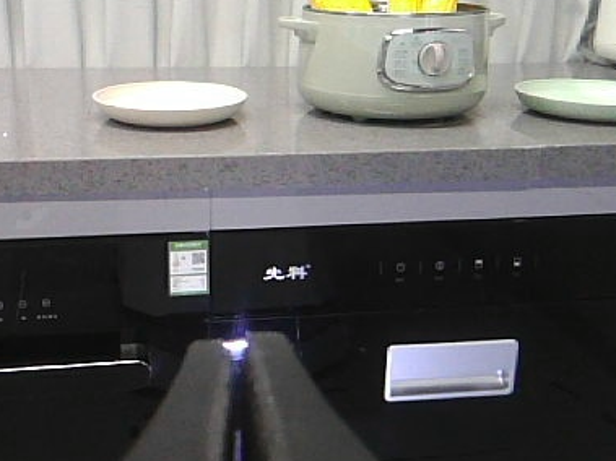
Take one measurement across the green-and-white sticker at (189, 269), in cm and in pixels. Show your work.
Physical size ≈ 6.2 cm
Edge pixels: (189, 241), (189, 294)
Apparent size = 294 − 241 = 53 px
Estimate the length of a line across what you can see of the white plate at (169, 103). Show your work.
Physical size ≈ 17.5 cm
Edge pixels: (96, 103), (242, 103)
Apparent size = 242 − 96 = 146 px
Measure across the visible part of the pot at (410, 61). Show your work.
Physical size ≈ 23.0 cm
Edge pixels: (299, 64), (487, 60)
Apparent size = √((487 − 299)² + (64 − 60)²) = 188 px
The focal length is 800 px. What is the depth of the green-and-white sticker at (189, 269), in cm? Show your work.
Distance = focal length × physical size ÷ apparent size = 800 × 6.2 ÷ 53 = 93.6 cm
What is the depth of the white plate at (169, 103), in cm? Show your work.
Distance = focal length × physical size ÷ apparent size = 800 × 17.5 ÷ 146 = 95.9 cm
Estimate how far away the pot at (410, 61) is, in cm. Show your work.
Distance = focal length × physical size ÷ apparent size = 800 × 23.0 ÷ 188 = 97.9 cm
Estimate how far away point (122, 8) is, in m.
1.411
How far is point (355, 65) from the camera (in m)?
0.966
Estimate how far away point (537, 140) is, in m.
0.925
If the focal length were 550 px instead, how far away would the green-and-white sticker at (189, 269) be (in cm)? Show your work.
Distance = focal length × physical size ÷ apparent size = 550 × 6.2 ÷ 53 = 64.3 cm
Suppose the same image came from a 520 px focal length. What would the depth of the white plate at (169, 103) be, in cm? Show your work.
Distance = focal length × physical size ÷ apparent size = 520 × 17.5 ÷ 146 = 62.3 cm
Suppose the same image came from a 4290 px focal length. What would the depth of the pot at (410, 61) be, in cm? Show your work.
Distance = focal length × physical size ÷ apparent size = 4290 × 23.0 ÷ 188 = 524.8 cm
